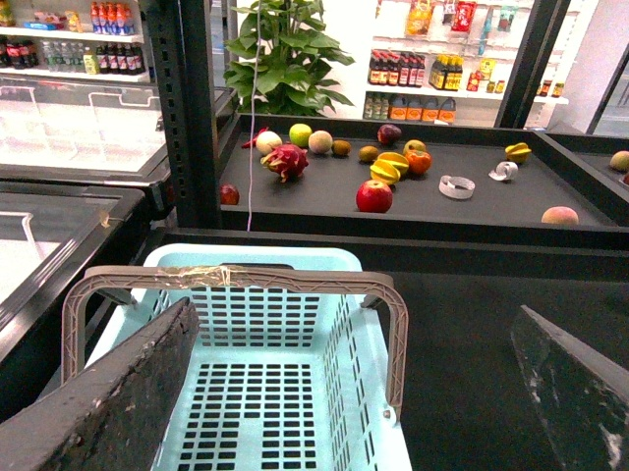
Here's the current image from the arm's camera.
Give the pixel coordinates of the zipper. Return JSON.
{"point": null}
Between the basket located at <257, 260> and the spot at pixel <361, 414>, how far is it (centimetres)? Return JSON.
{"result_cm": 25.3}
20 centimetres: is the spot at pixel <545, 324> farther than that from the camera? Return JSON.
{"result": false}
